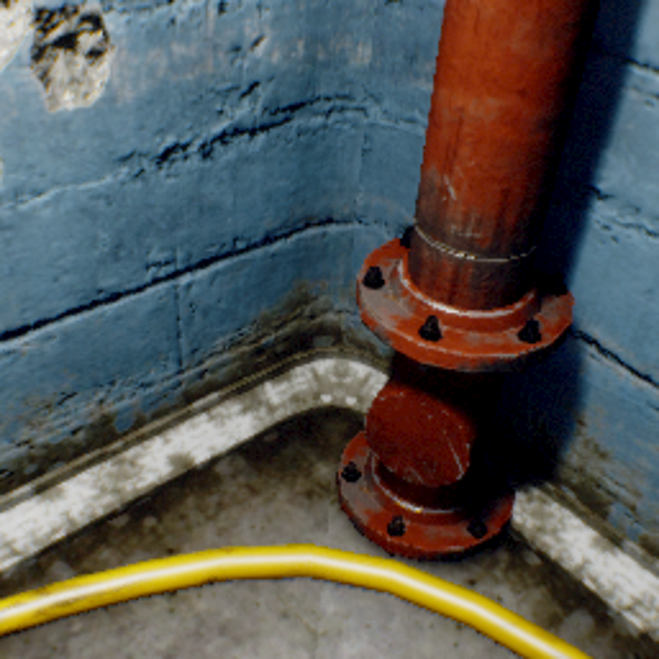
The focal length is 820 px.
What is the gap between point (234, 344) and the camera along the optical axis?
2319mm

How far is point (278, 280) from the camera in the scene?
2307mm

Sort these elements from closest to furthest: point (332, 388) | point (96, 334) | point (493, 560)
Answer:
point (96, 334) → point (493, 560) → point (332, 388)

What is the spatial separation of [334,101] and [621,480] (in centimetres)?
118

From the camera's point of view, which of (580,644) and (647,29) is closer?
(647,29)

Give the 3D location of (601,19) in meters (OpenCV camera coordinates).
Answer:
(0.53, -0.60, 1.60)

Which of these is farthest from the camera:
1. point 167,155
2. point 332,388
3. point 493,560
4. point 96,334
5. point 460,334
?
point 332,388

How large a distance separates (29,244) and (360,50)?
915 millimetres

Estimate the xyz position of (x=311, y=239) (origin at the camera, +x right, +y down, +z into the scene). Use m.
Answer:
(-0.05, -0.25, 2.30)

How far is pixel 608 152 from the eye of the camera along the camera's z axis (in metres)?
1.69

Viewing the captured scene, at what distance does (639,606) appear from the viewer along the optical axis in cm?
199

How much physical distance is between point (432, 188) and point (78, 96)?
723 millimetres

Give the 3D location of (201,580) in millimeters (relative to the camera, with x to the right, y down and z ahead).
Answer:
(-313, 620, 2015)

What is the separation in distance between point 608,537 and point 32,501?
4.77 feet

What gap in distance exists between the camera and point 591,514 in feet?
6.84

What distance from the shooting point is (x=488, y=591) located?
2083 millimetres

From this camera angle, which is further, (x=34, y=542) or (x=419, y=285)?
(x=34, y=542)

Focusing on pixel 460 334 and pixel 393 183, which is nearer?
pixel 460 334

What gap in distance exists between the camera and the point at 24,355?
73.0 inches

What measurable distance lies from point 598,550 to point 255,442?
101 centimetres

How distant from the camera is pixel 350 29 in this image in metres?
1.99

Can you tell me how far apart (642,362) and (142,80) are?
1.24 m

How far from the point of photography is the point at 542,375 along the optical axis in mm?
2057
